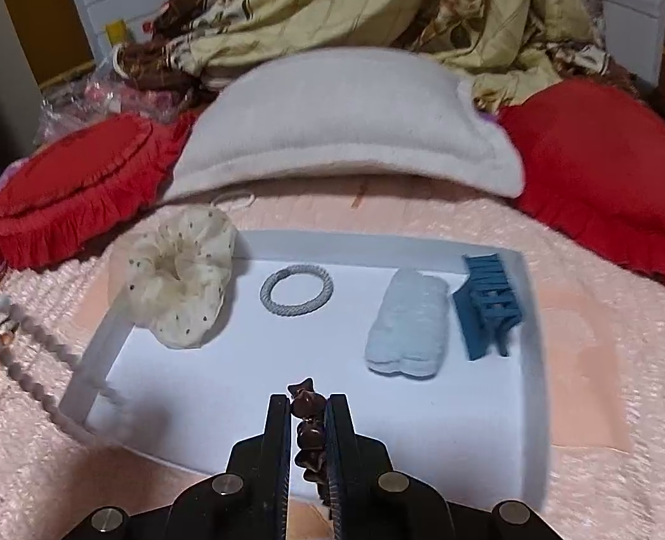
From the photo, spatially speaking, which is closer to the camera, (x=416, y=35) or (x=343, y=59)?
(x=343, y=59)

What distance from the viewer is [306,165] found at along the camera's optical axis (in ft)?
1.270

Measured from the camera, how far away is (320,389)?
0.260 meters

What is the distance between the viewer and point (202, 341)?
11.78 inches

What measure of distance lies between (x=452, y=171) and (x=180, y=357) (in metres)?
0.299

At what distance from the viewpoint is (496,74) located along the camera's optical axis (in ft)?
2.553

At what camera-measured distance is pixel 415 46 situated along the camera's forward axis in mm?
763

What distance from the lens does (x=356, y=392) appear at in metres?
0.256

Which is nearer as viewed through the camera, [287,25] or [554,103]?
[554,103]

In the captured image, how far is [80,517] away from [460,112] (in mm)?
502

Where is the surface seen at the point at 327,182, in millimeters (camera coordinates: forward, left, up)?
(447, 5, 102)

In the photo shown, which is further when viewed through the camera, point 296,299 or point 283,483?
point 296,299

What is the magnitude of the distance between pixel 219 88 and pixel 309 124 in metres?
0.526

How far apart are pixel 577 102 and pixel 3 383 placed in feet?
2.412

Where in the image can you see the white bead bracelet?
(46,342)

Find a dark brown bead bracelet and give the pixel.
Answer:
(305,416)

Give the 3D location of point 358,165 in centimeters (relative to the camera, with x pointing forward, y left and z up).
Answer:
(37.8, -2.7, 10.3)

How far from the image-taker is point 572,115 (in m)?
0.383

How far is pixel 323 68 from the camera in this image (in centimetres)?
42.8
